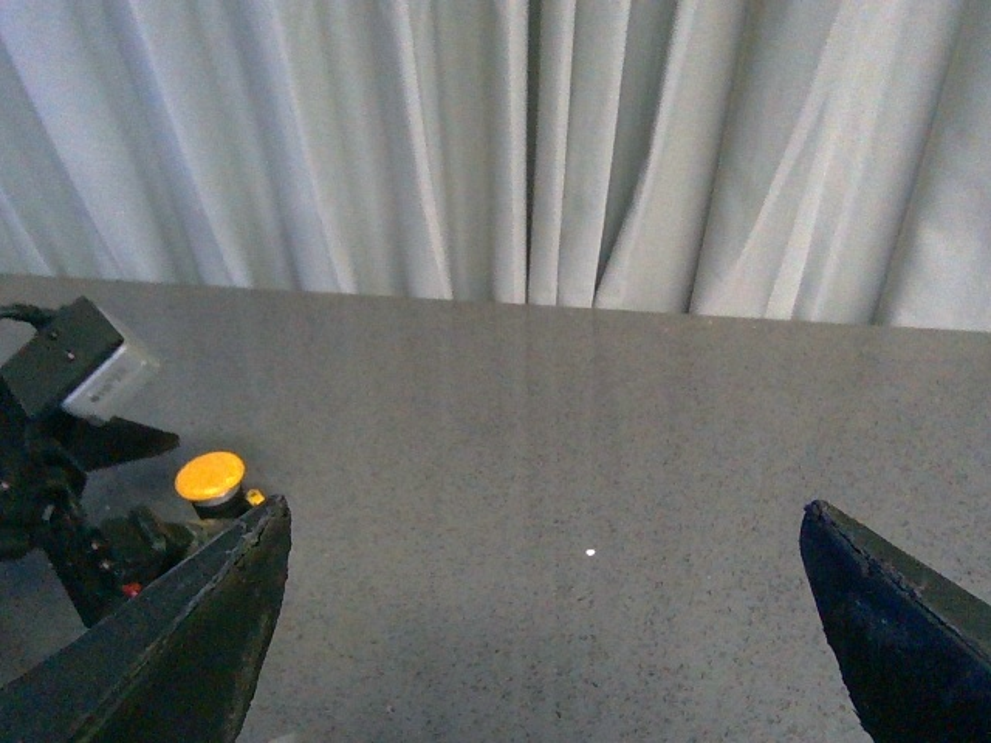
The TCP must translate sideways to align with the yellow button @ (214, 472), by seventeen centimetres left.
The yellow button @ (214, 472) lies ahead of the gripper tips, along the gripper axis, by twenty-one centimetres.
